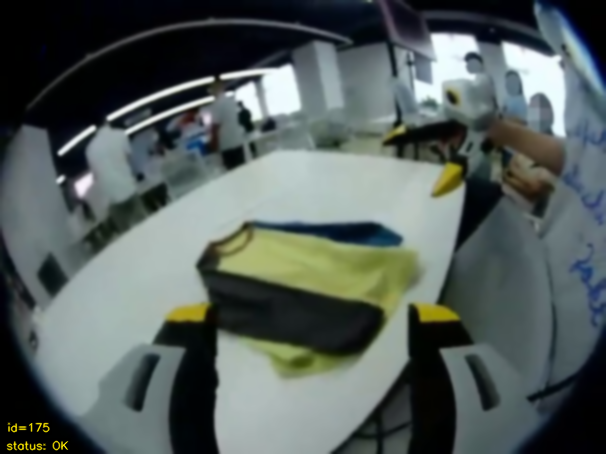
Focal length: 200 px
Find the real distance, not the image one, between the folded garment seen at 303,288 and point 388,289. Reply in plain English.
The segment joining the folded garment seen at 303,288 and point 388,289 has a length of 145 millimetres.
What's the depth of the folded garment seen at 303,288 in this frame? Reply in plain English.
The folded garment seen at 303,288 sits 336 millimetres from the camera.
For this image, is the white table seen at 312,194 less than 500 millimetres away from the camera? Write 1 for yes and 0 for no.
0
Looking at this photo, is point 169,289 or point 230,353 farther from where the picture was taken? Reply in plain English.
Depth comparison of point 169,289 and point 230,353: the farther is point 169,289.
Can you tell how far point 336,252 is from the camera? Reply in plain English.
In this image, the depth of point 336,252 is roughly 370 millimetres.
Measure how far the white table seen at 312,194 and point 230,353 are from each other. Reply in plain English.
distance from the white table seen at 312,194 to point 230,353 is roughly 523 millimetres
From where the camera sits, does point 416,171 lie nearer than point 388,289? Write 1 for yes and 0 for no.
0
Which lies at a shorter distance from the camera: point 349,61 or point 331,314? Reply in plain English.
In this photo, of point 349,61 and point 331,314, the one closer to the camera is point 331,314.
